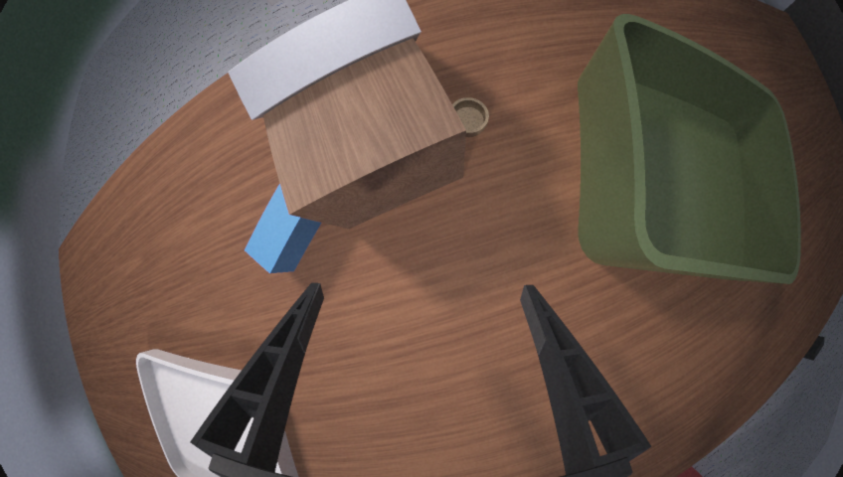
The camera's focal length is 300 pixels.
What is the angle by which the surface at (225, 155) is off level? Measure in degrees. roughly 0°
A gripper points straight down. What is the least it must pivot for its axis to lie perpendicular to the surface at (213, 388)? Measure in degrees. roughly 0°
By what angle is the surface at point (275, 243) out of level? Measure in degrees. roughly 0°
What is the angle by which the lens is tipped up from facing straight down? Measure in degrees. roughly 8°
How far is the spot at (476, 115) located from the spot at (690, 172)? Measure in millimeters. roughly 204 mm
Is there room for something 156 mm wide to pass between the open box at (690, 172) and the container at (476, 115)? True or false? false
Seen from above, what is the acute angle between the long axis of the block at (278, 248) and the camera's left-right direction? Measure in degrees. roughly 57°
